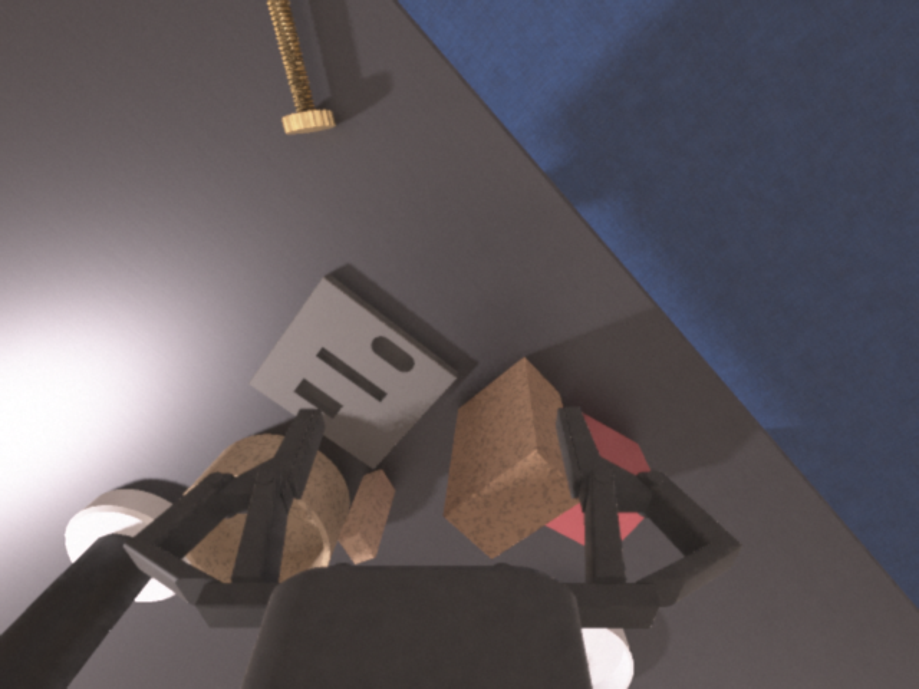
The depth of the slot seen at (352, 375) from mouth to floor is 0.7 cm.
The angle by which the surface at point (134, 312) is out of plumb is 90 deg.
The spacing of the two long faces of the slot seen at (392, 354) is 1.3 cm.
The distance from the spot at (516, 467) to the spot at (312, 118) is 18.1 cm.
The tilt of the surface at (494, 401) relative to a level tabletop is 90 deg.
